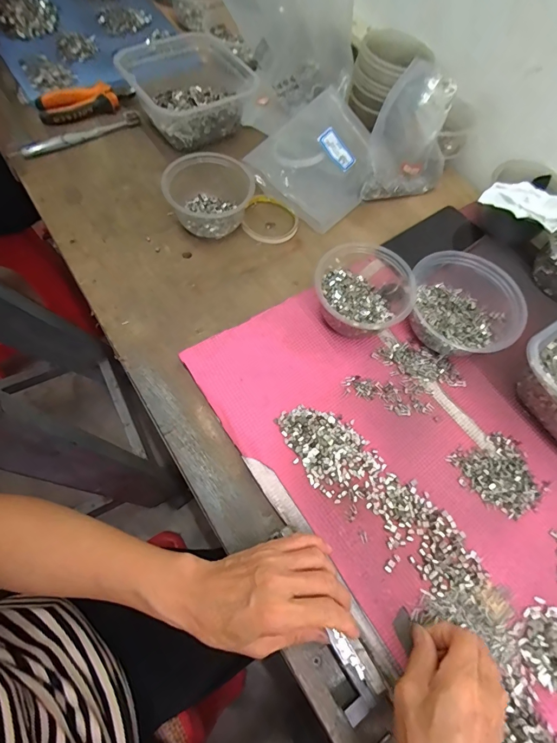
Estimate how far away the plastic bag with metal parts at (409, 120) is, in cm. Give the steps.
Edges: (422, 59), (399, 197)
Actual size across the line of sight: about 19.9 cm
Size in pixels = sqrt((422 - 399)^2 + (197 - 59)^2) = 140 px
Focal length: about 390 px
Distance from the camera = focal length * actual size / size in pixels = 390 * 19.9 / 140 = 55.4 cm
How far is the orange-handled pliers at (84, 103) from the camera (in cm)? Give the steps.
Edges: (37, 110), (134, 94)
Actual size across the line of sight: about 15.4 cm
Size in pixels = sqrt((134 - 37)^2 + (110 - 94)^2) = 98 px
Distance from the camera = focal length * actual size / size in pixels = 390 * 15.4 / 98 = 61.3 cm
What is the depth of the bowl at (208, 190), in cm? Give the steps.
Edges: (161, 188), (255, 188)
Actual size across the line of sight: about 12.7 cm
Size in pixels = 255 - 161 = 94 px
Distance from the camera = focal length * actual size / size in pixels = 390 * 12.7 / 94 = 52.7 cm
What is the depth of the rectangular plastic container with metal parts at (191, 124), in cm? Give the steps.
Edges: (165, 38), (225, 137)
Actual size across the line of sight: about 18.0 cm
Size in pixels = sqrt((225 - 165)^2 + (137 - 38)^2) = 116 px
Distance from the camera = focal length * actual size / size in pixels = 390 * 18.0 / 116 = 60.5 cm
